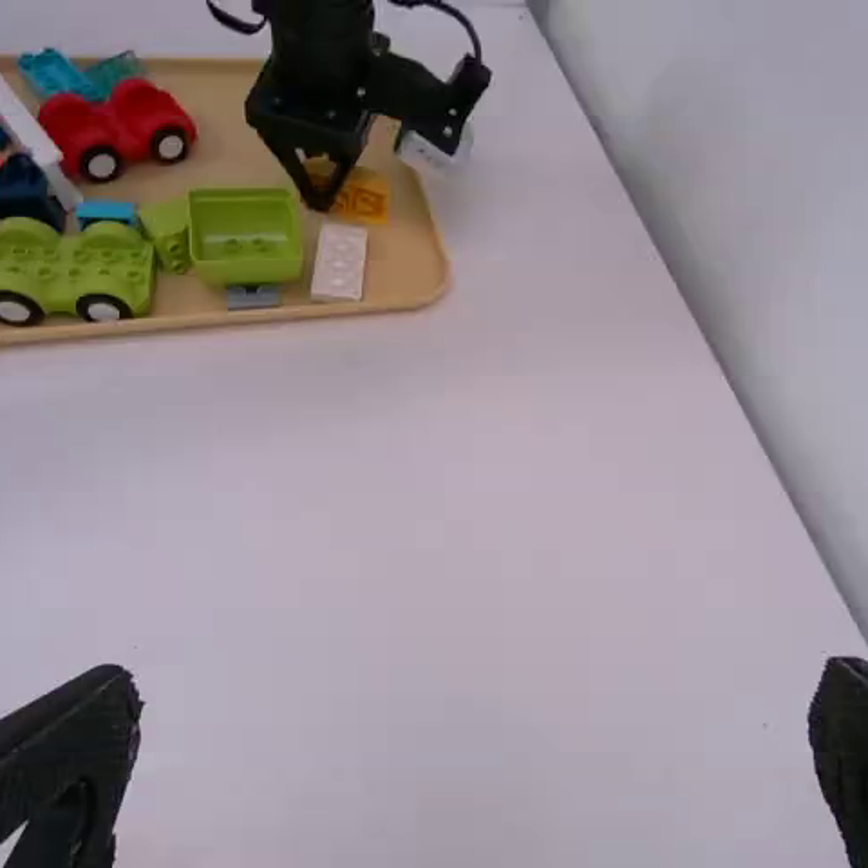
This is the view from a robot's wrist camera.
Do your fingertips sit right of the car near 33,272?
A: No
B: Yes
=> B
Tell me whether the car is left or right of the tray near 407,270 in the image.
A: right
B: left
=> B
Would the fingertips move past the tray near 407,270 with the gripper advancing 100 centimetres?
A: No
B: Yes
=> B
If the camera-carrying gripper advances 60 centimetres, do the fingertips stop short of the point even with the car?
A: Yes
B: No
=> B
